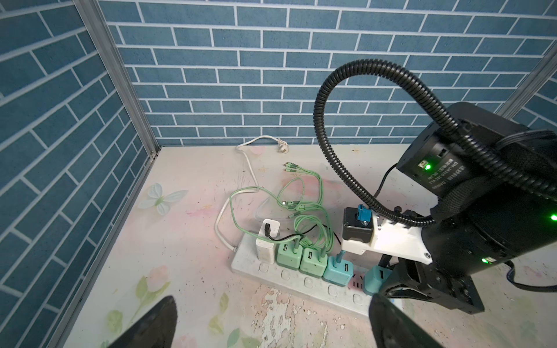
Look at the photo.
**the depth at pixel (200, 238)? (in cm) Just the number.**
43.6

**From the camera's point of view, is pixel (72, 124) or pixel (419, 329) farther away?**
pixel (72, 124)

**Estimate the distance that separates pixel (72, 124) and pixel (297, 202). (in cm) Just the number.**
50.7

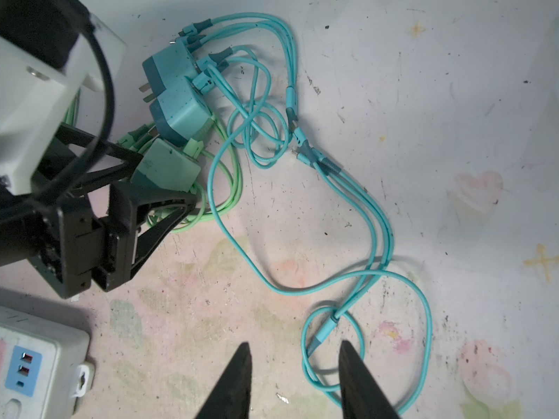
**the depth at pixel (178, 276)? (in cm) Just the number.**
22.9

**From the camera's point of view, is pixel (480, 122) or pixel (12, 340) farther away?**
pixel (12, 340)

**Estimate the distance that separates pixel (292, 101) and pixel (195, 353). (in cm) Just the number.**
23.2

